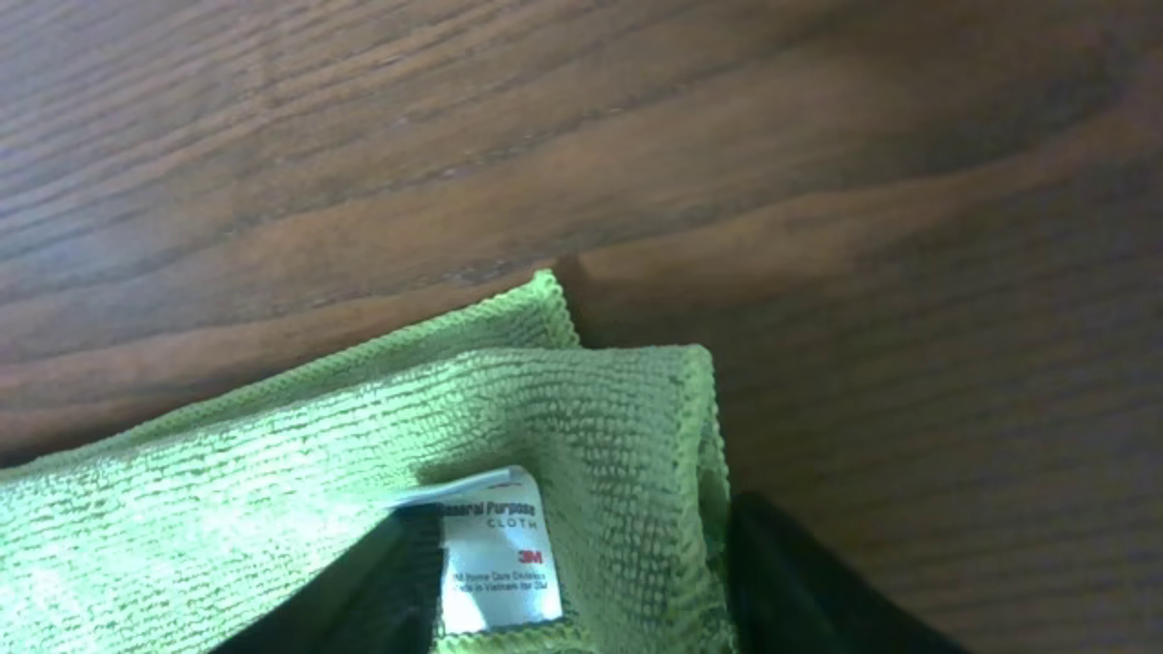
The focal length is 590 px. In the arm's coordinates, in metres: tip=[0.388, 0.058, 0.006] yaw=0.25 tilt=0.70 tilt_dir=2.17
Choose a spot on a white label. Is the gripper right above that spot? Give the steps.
White label: pixel (498, 584)
Spot straight below the gripper: (575, 540)
Gap right in the picture ~ -0.012 m
Gap up in the picture ~ -0.007 m
Picture right, in the arm's axes = (cos(yaw), sin(yaw)) = (cos(0.25), sin(0.25)) = (0.969, 0.247)
Picture up, in the arm's axes = (-sin(yaw), cos(yaw)) = (-0.247, 0.969)
Move = gap right * picture right + gap up * picture up = -0.012 * (0.969, 0.247) + (-0.007) * (-0.247, 0.969) = (-0.010, -0.010) m
New position = tip + move = (0.388, 0.058) + (-0.010, -0.010) = (0.378, 0.048) m
Length of the move = sqrt((-0.010)**2 + (-0.010)**2) = 0.014 m
Lined up (within 0.02 m)? 0.014 < 0.02, so yes
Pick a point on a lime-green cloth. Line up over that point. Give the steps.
Lime-green cloth: pixel (171, 525)
Spot straight below the gripper: (575, 540)
Gap right in the picture ~ -0.092 m
Gap up in the picture ~ -0.002 m
Picture right, in the arm's axes = (cos(yaw), sin(yaw)) = (cos(0.25), sin(0.25)) = (0.969, 0.247)
Picture up, in the arm's axes = (-sin(yaw), cos(yaw)) = (-0.247, 0.969)
Move = gap right * picture right + gap up * picture up = -0.092 * (0.969, 0.247) + (-0.002) * (-0.247, 0.969) = (-0.089, -0.025) m
New position = tip + move = (0.388, 0.058) + (-0.089, -0.025) = (0.299, 0.033) m
Length of the move = sqrt((-0.089)**2 + (-0.025)**2) = 0.092 m
Already lined up (within 0.02 m)? 0.092 >= 0.02, so no
